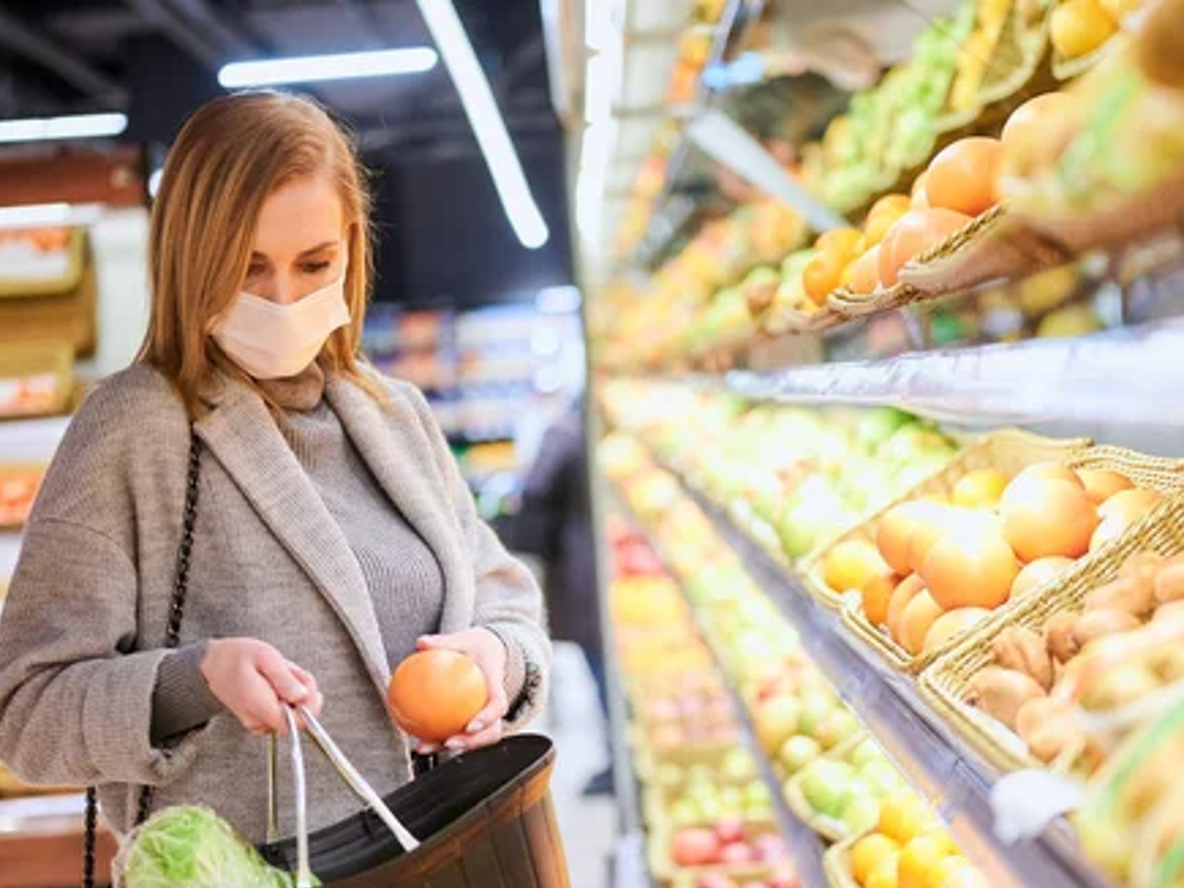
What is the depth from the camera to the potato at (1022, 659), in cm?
145.4
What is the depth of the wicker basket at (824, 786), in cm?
283.8
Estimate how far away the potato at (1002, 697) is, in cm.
137.4
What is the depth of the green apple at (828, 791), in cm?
279.9
